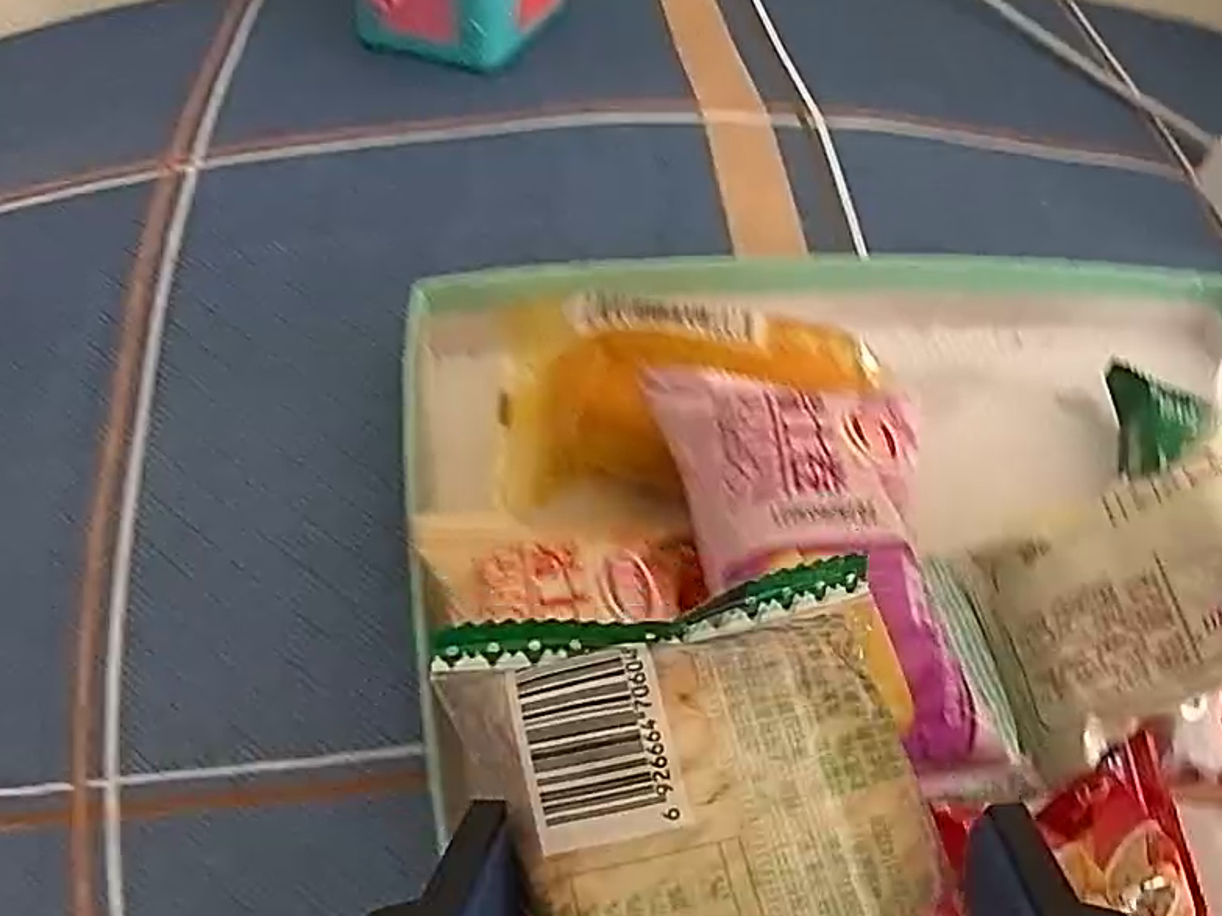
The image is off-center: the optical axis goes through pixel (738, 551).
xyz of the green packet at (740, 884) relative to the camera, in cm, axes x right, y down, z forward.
[0.0, 3.3, 10.1]
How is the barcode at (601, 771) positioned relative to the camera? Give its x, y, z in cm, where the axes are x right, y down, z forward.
[-1.5, 2.1, 10.4]
